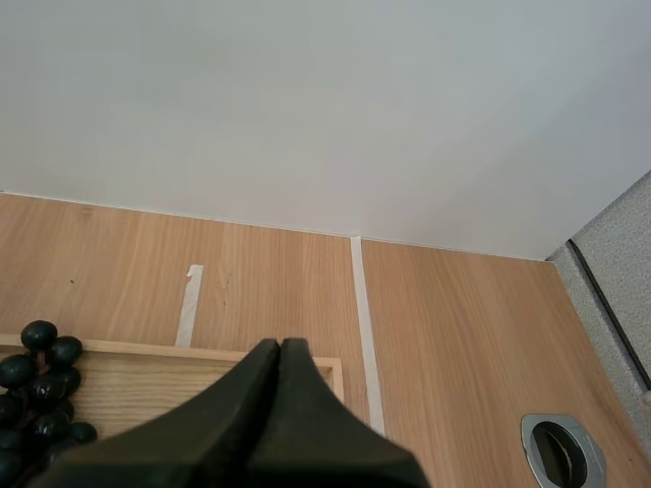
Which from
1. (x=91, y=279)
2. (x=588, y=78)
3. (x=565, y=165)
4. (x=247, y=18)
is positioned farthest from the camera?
(x=565, y=165)

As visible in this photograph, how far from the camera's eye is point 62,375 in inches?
10.18

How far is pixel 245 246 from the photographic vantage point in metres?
0.405

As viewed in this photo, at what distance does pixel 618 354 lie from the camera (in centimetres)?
41.3

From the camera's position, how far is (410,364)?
1.215 ft

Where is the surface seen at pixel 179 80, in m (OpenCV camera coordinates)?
(-0.111, -0.125, 0.293)

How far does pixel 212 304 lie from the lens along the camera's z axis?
35.7 centimetres

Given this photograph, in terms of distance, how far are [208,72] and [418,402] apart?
32.1 cm

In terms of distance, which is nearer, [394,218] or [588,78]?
[588,78]

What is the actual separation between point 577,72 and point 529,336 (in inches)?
10.39

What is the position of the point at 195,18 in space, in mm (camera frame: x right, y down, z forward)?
(-87, -151, 257)

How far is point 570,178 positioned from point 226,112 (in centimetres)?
33.8

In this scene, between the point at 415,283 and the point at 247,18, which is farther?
the point at 415,283

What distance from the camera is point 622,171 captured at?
0.391m

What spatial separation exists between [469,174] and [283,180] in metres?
0.180

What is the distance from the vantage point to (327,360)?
1.072 ft

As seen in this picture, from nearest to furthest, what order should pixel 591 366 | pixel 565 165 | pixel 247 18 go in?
pixel 247 18, pixel 565 165, pixel 591 366

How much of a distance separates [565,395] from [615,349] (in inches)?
3.30

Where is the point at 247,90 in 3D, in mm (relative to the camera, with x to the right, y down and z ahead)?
(-62, -121, 302)

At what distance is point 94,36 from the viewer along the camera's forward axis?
264 millimetres

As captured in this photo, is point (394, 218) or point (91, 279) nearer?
point (91, 279)

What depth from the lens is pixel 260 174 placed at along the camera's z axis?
370 millimetres

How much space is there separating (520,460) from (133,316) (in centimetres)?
35.6
